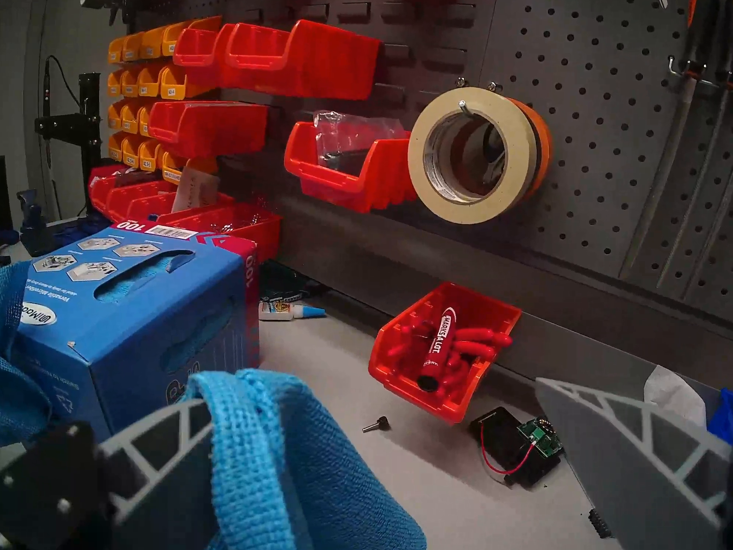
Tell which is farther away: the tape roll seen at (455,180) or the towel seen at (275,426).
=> The tape roll
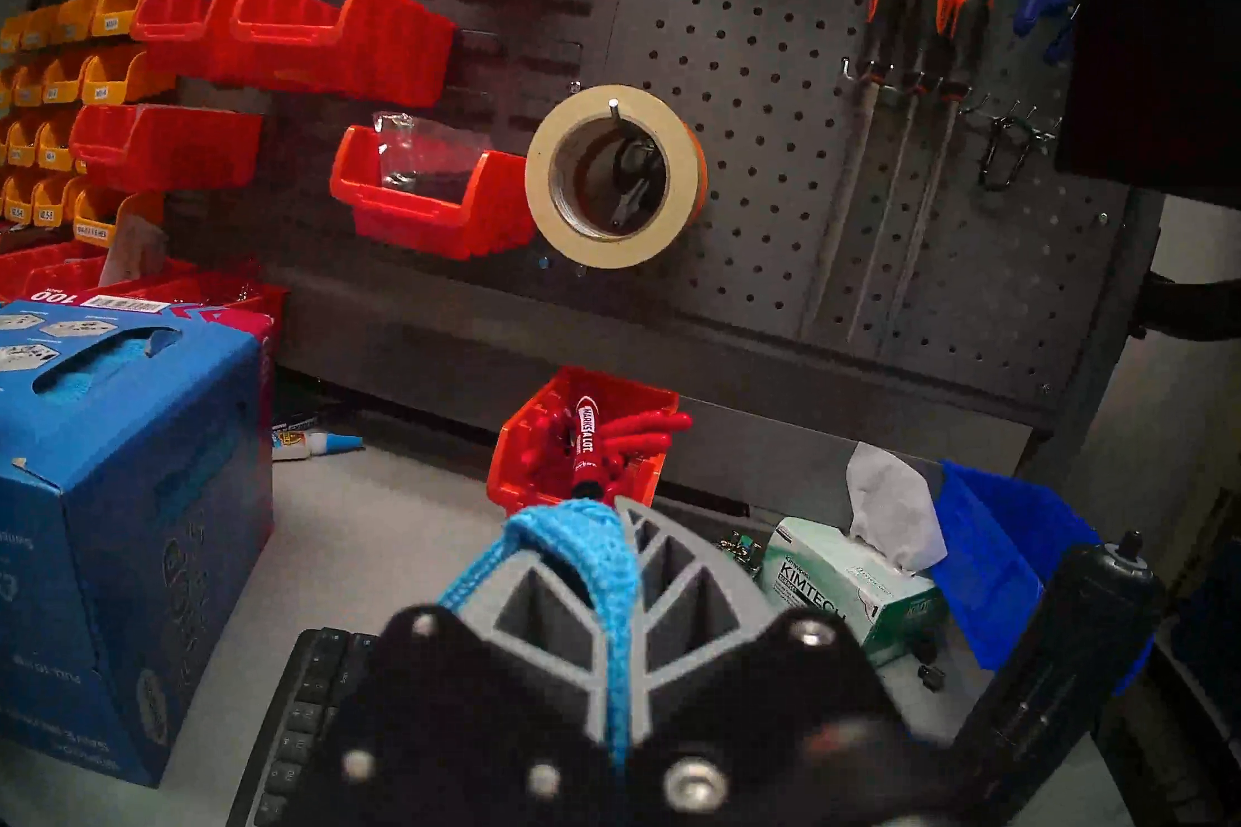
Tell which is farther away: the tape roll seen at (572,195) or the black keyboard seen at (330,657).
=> The tape roll
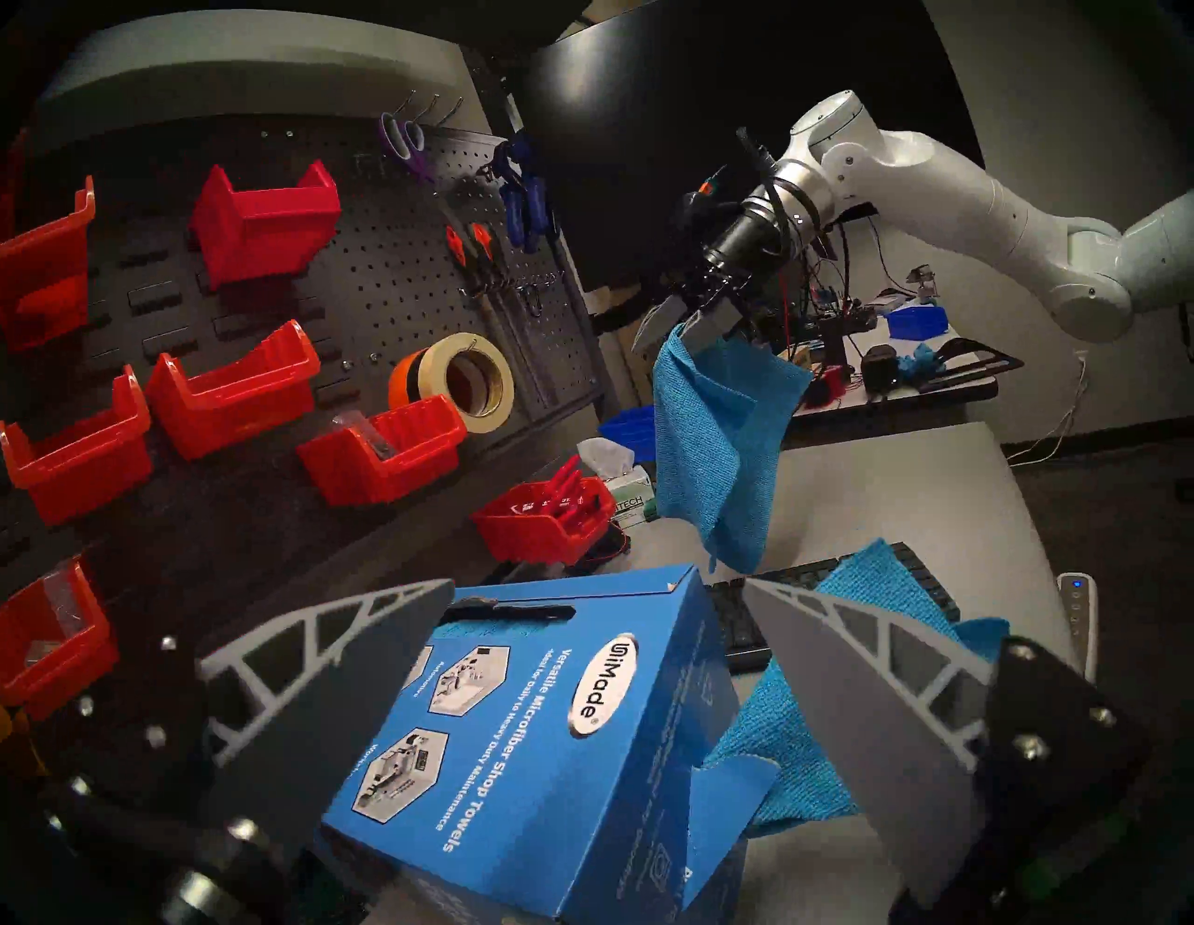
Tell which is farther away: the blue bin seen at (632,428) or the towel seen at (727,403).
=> The blue bin
